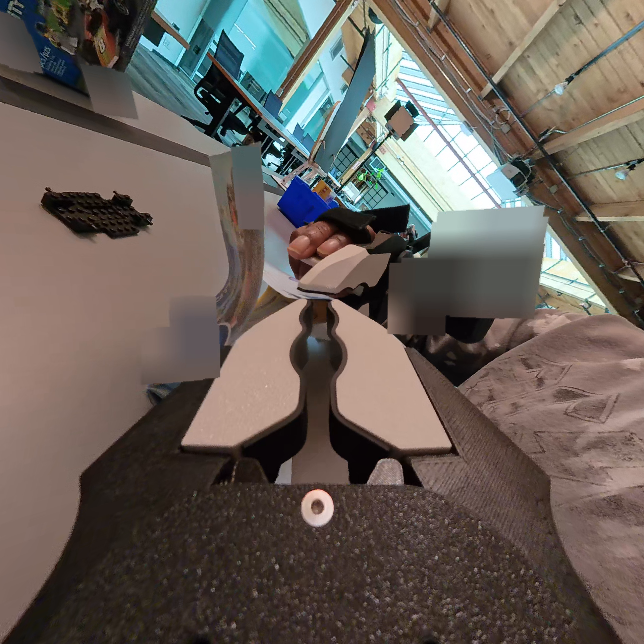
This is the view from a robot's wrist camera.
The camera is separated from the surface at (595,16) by 248 cm.
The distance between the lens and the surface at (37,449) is 12 cm.
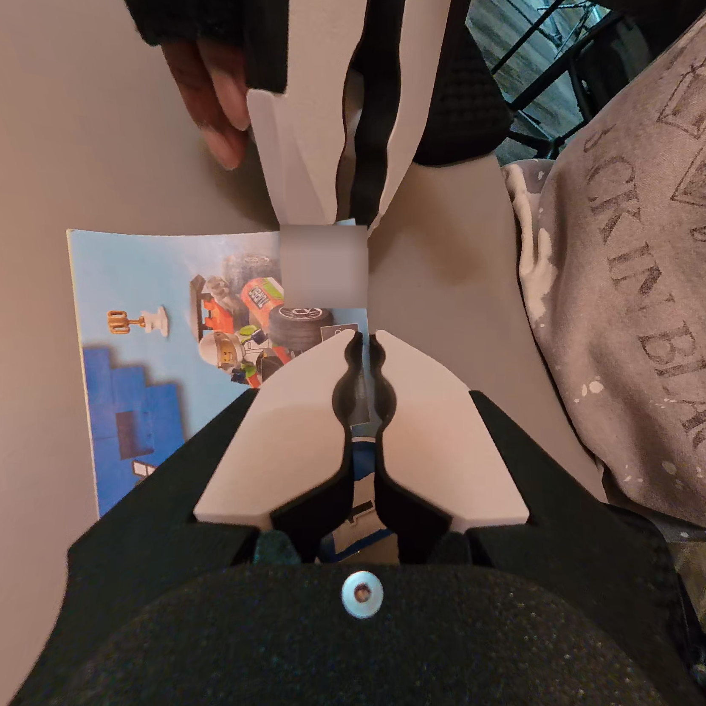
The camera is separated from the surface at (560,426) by 25 cm.
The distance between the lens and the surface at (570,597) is 5 cm.
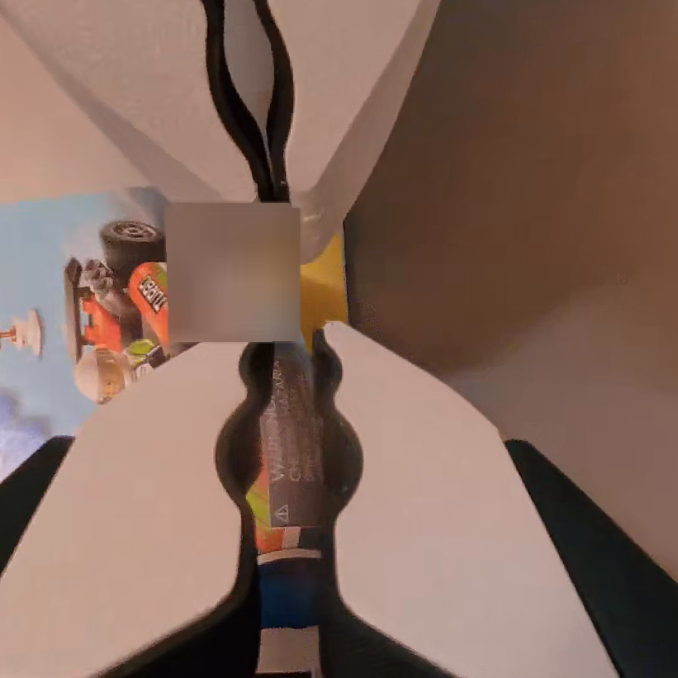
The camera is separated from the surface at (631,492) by 17 cm.
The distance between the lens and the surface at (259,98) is 19 cm.
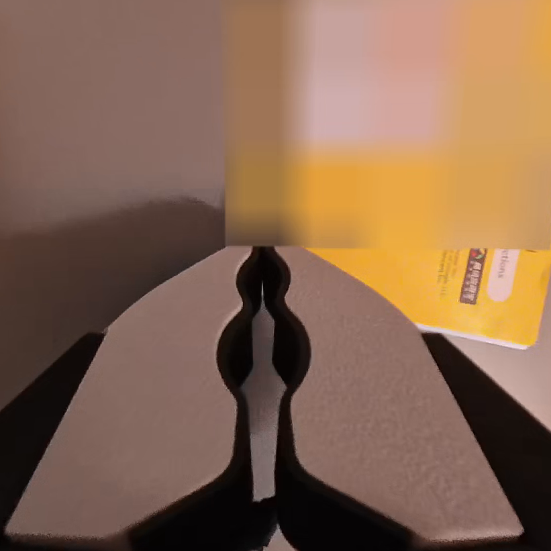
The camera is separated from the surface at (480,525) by 7 cm.
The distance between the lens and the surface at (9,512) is 7 cm.
